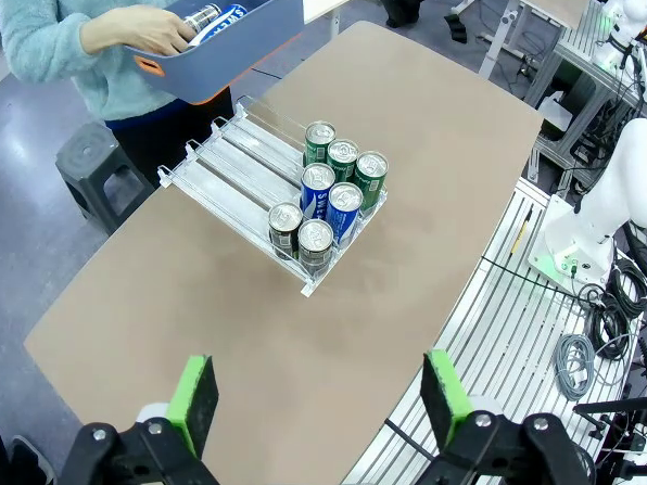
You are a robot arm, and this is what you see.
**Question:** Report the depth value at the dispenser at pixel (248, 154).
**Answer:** Roughly 30.5 inches.

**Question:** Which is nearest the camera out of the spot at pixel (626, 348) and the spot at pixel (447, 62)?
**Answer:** Should be the spot at pixel (626, 348).

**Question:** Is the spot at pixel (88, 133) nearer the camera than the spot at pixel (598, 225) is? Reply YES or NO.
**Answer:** NO

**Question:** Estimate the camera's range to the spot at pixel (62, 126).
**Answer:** Around 74.5 inches.

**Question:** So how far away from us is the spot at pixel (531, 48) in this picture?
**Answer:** Maybe 100.4 inches.

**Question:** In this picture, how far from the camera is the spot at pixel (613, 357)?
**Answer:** About 29.6 inches.

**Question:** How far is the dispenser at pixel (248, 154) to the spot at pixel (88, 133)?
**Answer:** Somewhere around 41.0 inches.

